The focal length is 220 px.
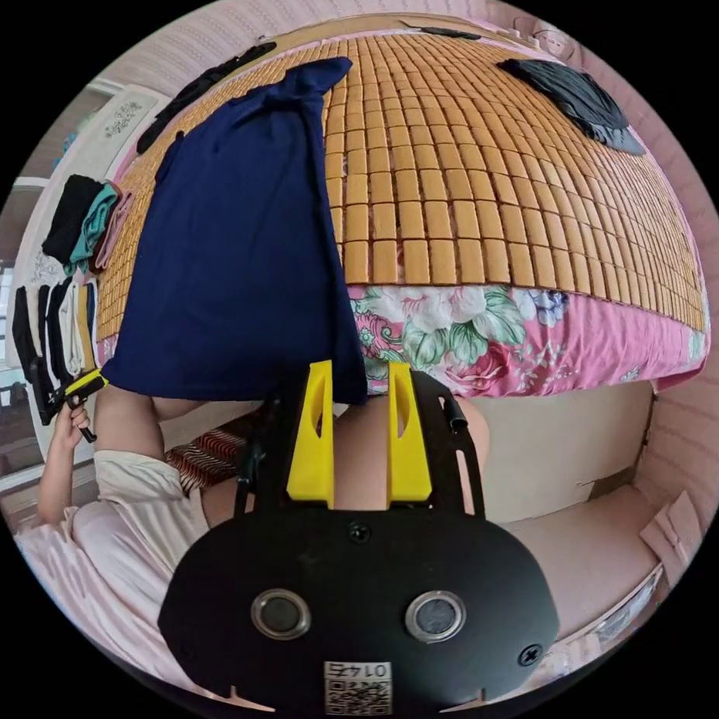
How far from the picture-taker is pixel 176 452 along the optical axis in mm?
357

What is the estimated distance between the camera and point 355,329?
0.18m

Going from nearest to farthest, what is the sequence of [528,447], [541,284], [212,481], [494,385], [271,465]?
[271,465] < [541,284] < [494,385] < [212,481] < [528,447]

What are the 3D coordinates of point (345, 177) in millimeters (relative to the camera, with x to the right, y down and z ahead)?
(-14, -187, 176)

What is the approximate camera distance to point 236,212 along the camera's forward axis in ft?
0.64

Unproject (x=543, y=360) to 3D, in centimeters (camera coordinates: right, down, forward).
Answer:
(16.9, 0.0, 15.5)

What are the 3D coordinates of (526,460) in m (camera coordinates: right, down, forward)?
(0.622, 0.375, 0.605)

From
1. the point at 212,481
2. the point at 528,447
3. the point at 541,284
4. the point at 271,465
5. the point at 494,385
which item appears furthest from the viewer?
the point at 528,447

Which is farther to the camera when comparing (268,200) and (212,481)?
(212,481)

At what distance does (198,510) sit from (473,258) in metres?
0.44

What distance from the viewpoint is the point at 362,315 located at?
181 millimetres

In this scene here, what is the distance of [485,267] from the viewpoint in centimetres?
15.4

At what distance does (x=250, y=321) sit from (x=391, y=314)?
0.447 feet

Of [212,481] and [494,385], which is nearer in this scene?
[494,385]

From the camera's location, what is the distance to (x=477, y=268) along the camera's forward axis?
0.15 m

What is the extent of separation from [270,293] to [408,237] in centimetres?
13.7

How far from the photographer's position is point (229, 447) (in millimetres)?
427

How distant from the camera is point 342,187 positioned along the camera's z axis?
0.577 ft

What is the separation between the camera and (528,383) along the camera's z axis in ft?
0.58

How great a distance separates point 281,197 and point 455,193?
0.18m

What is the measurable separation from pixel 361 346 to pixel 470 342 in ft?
0.31

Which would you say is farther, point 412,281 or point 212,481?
point 212,481

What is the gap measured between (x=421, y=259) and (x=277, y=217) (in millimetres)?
152
